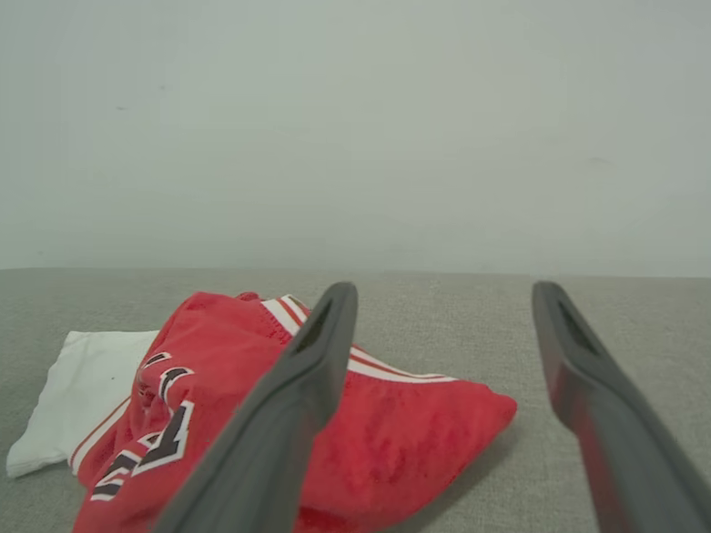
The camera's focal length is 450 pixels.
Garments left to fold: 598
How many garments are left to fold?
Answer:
There are 598 garments left to fold.
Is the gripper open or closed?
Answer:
It's open
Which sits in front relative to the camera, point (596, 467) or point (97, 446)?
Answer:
point (596, 467)
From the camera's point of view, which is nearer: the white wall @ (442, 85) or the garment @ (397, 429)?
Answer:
garment
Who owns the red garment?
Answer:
Can't tell from the photo
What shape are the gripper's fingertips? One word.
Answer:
Rounded
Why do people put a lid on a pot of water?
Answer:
To make it boil faster
